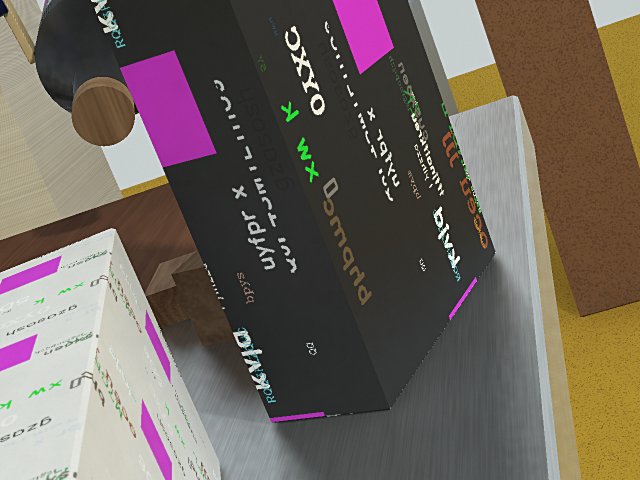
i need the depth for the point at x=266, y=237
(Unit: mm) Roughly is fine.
About 299 mm
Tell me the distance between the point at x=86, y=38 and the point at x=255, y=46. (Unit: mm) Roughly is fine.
About 376 mm
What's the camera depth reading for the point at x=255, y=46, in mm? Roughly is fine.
About 281 mm
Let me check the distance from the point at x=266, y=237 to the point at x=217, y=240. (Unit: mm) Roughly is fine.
About 15 mm
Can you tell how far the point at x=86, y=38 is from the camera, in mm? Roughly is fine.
About 635 mm
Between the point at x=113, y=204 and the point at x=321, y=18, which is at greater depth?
The point at x=113, y=204
